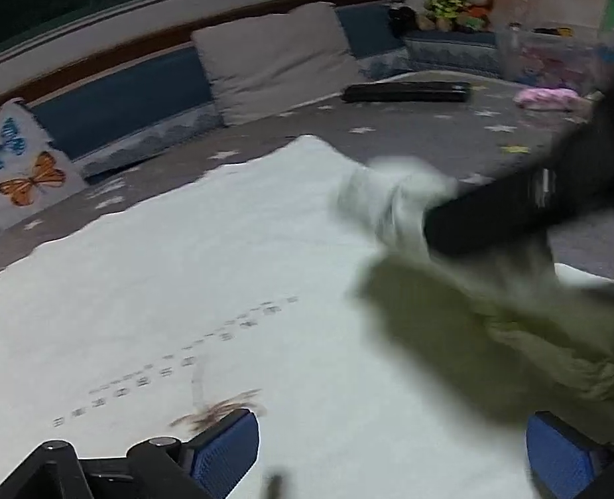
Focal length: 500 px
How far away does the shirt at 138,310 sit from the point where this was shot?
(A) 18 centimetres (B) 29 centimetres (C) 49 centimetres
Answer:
B
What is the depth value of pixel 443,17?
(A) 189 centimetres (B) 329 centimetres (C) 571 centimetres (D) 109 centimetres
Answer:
A
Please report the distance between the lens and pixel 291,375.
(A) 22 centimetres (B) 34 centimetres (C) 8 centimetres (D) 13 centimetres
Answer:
A
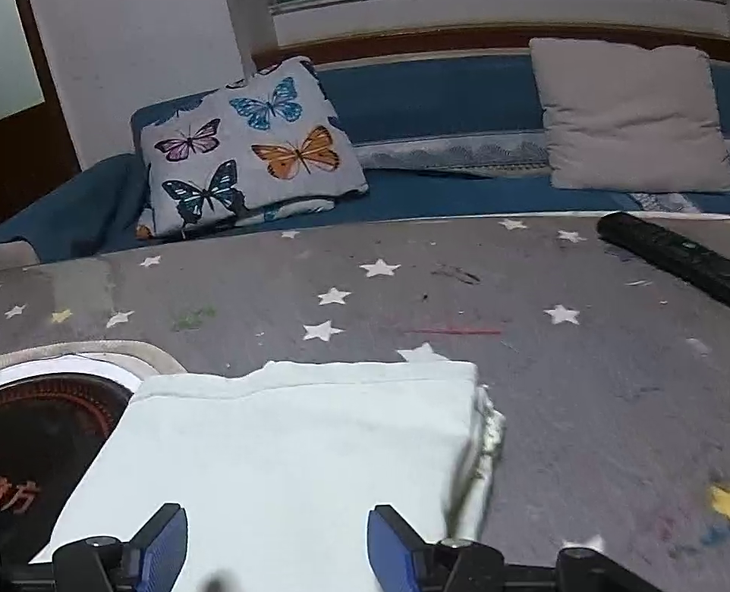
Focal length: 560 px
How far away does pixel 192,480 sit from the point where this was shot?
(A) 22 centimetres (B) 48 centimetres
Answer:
A
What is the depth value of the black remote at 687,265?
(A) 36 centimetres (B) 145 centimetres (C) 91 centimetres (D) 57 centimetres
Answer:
A
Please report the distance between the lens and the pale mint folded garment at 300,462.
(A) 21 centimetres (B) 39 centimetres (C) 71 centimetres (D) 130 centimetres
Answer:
A
